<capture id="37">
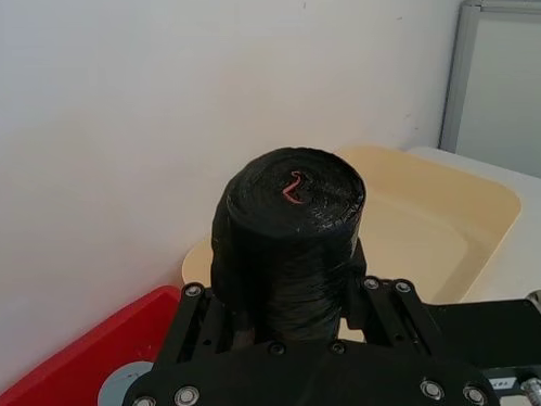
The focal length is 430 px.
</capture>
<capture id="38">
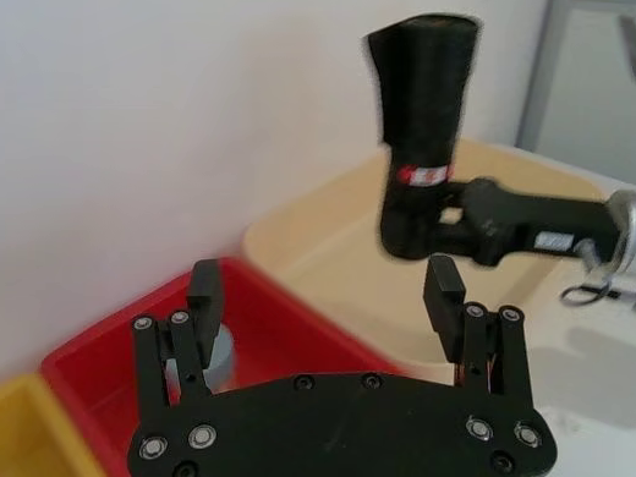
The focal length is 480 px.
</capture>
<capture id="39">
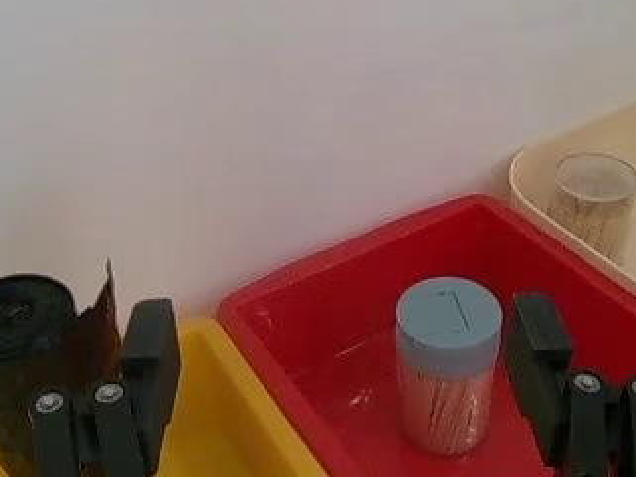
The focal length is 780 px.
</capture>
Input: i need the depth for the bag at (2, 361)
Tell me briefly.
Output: About 25.0 centimeters from the camera.
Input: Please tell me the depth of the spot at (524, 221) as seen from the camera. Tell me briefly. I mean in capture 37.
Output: About 57.6 centimeters from the camera.
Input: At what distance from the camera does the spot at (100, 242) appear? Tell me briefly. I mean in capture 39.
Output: Depth: 37.3 centimeters.
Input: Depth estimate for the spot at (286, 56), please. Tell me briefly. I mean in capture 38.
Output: 44.0 centimeters from the camera.
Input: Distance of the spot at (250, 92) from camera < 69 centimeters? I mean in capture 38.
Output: yes
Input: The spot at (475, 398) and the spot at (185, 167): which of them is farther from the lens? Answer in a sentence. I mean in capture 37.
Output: The spot at (185, 167) is more distant.
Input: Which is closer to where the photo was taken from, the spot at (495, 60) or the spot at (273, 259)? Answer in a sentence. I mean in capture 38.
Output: It looks like the spot at (273, 259) is nearer.
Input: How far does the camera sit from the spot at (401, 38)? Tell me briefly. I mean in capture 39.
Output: Around 40.6 centimeters.
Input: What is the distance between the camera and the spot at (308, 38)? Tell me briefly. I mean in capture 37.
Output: About 48.8 centimeters.
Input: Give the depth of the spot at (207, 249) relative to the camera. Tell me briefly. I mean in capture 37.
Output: 46.1 centimeters.
